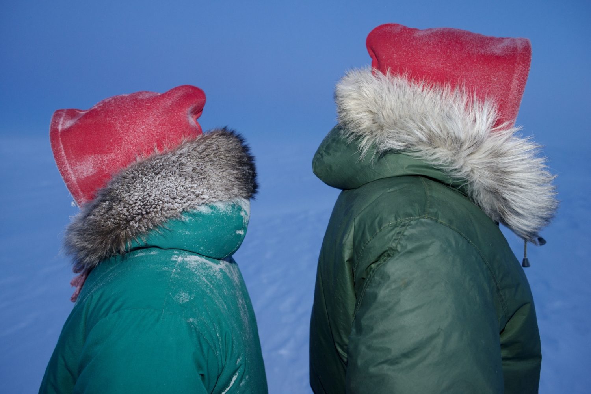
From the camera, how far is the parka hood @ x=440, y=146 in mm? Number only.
880
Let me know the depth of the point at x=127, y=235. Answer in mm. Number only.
848
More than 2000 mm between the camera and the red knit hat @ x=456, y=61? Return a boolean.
false
